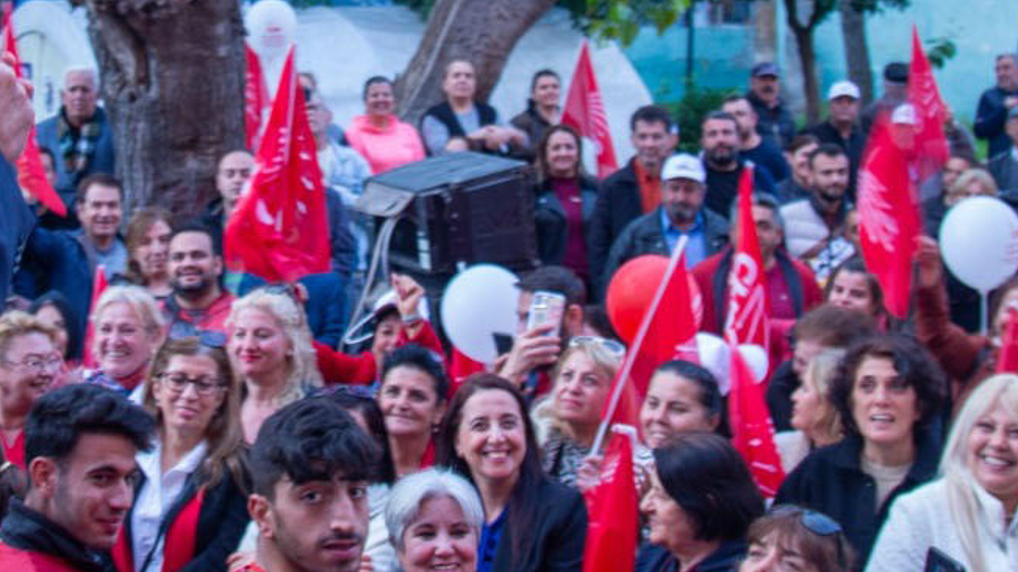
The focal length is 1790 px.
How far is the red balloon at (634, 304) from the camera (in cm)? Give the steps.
Edges: (661, 255), (617, 337)
Actual span ~ 31.4 cm
Apparent span = sqrt((661 - 617)**2 + (337 - 255)**2) = 93 px
Depth = focal length * actual span / apparent span = 1790 * 31.4 / 93 = 604.4 cm
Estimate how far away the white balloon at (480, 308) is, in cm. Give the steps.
Edges: (480, 263), (480, 363)
Actual span ~ 34.7 cm
Apparent span = 363 - 263 = 100 px
Depth = focal length * actual span / apparent span = 1790 * 34.7 / 100 = 621.1 cm
